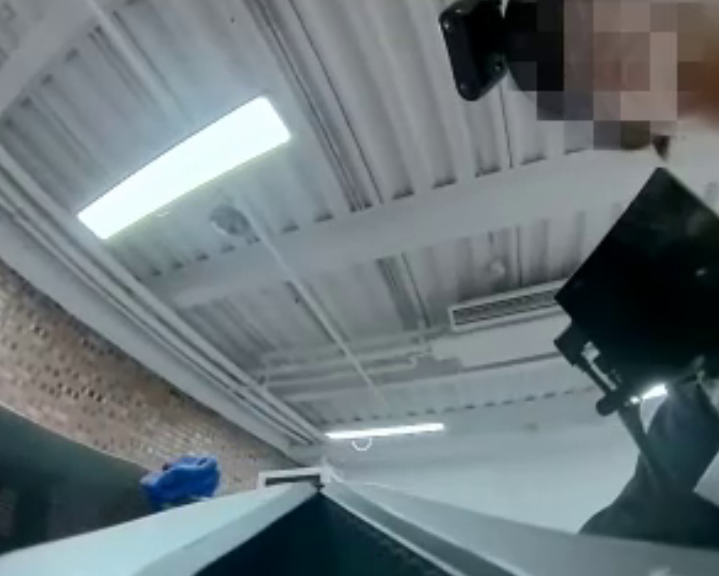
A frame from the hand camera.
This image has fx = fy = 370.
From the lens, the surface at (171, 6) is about 4.2 feet away.
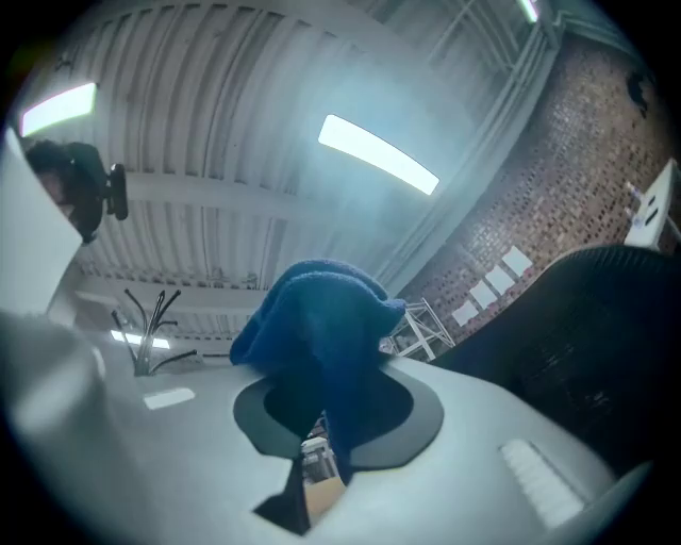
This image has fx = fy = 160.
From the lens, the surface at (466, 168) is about 4.6 feet away.
